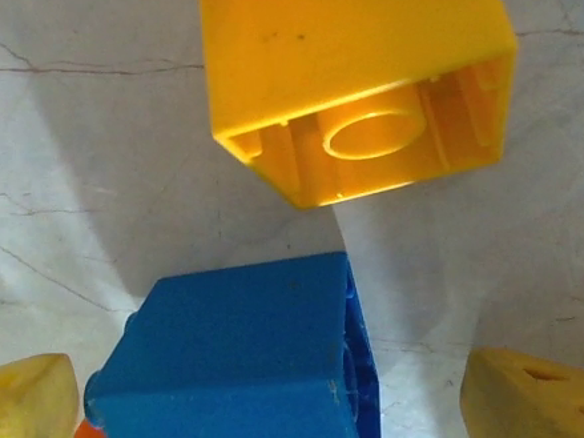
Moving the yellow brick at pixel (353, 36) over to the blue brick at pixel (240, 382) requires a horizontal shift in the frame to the left.
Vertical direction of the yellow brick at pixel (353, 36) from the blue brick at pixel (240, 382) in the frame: up
